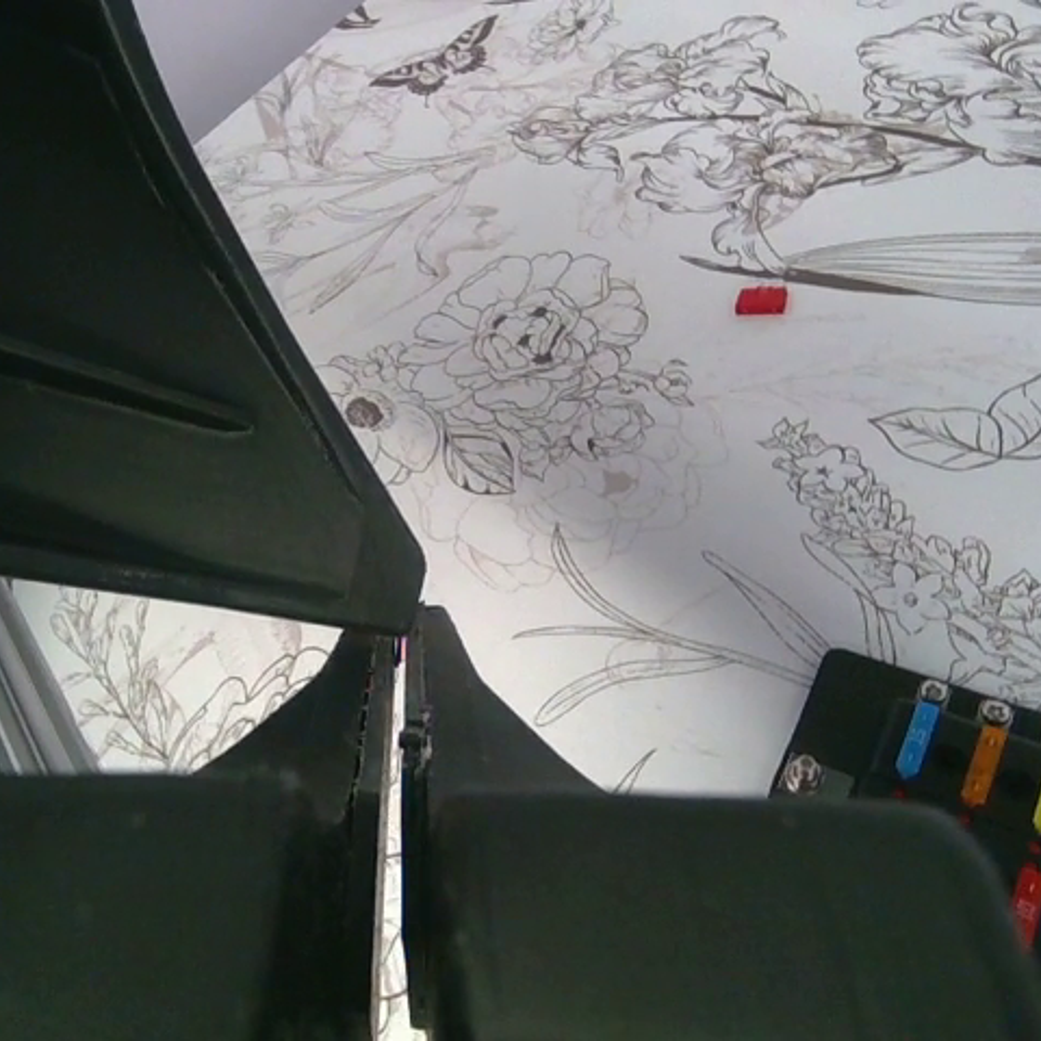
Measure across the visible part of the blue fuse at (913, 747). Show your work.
True size ≈ 2.1 cm
Edges: (904, 777), (930, 701)
Size in the image = √((930 - 904)² + (777 - 701)²) = 80 px
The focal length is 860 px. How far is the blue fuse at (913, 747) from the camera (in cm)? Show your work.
Depth = focal length · true size / size in the image = 860 · 2.1 / 80 = 22.6 cm
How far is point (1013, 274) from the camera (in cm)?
30.7
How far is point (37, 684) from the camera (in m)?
0.39
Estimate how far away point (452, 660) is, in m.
0.12
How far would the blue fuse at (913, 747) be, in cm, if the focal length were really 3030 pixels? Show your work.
Depth = focal length · true size / size in the image = 3030 · 2.1 / 80 = 79.5 cm
